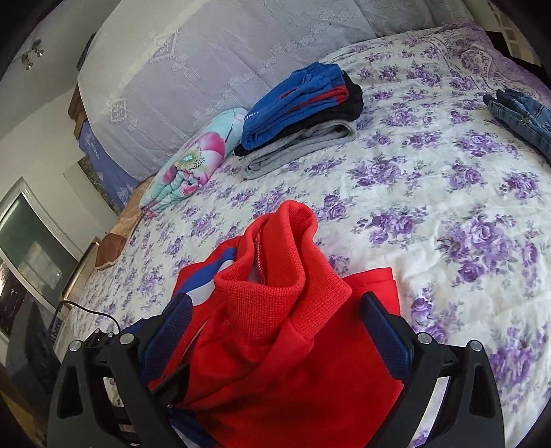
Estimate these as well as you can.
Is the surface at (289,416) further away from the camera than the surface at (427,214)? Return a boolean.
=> false
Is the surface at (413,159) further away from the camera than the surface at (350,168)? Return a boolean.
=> false
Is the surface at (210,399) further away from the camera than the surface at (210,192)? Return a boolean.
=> false
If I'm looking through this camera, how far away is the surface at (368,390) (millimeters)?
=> 87
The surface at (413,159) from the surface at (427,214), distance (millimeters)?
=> 99
